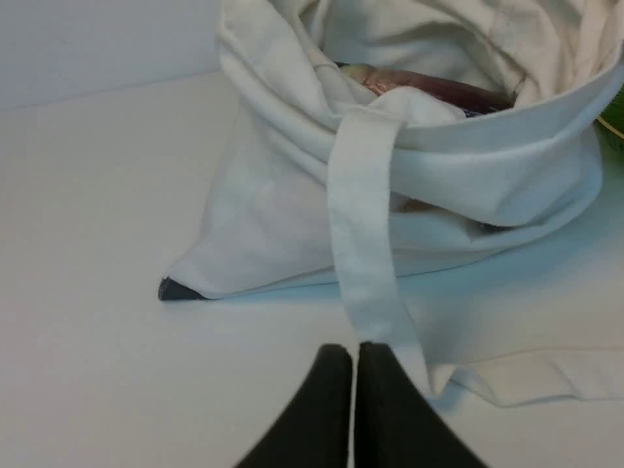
In the depth comparison of the bag strap at <364, 240> and the surface at <89, 154>, the closer one is the bag strap at <364, 240>.
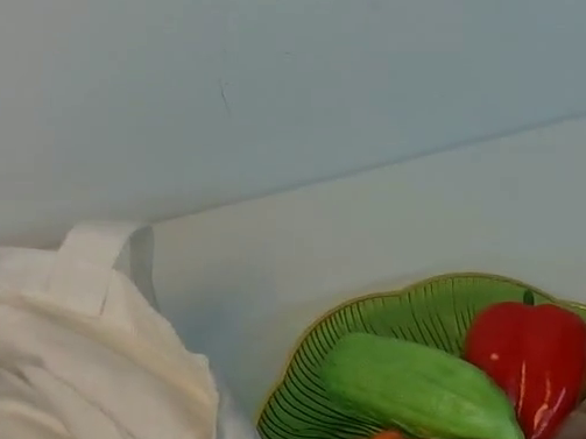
In the depth comparison of the surface at <58, 92> and the surface at <99, 313>, the closer one is the surface at <99, 313>.
